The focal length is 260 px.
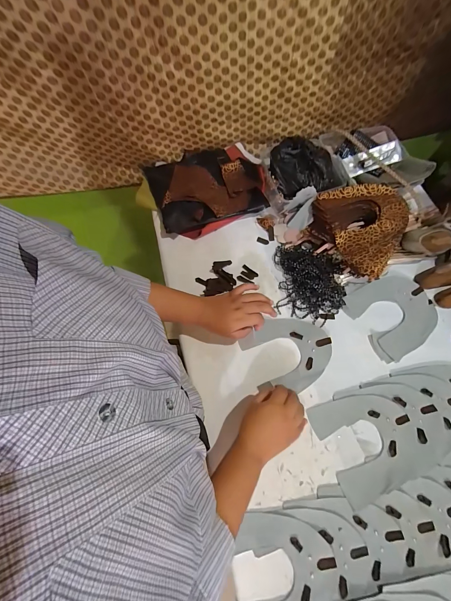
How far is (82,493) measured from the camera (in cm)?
15.0

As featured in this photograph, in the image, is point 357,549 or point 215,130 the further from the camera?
point 215,130

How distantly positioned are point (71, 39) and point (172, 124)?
21.9 centimetres

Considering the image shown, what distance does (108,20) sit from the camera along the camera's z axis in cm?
40.3

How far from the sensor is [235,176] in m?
0.645

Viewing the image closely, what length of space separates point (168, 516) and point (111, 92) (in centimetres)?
65.6

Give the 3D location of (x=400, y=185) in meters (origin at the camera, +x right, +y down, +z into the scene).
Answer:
(0.389, -0.258, 0.594)

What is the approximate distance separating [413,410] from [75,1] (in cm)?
85.7

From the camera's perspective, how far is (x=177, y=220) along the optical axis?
1.891 feet

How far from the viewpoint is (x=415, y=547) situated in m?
0.406

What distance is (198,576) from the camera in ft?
0.893

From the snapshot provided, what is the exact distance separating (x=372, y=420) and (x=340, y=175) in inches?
20.37

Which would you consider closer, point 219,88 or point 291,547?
point 291,547

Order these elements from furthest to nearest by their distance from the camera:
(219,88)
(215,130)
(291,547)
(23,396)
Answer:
1. (215,130)
2. (219,88)
3. (291,547)
4. (23,396)

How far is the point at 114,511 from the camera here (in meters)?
0.158

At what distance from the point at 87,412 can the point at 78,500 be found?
0.152ft

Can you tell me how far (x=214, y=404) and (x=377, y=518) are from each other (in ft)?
0.982

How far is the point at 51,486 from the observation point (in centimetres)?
14.1

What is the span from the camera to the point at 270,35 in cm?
47.6

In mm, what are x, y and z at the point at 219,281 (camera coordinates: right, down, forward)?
(-14, -42, 548)

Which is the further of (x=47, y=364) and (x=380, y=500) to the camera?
(x=380, y=500)

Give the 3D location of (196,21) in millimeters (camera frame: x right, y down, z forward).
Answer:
(-49, -469, 432)

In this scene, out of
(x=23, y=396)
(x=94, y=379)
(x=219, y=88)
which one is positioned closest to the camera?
(x=23, y=396)
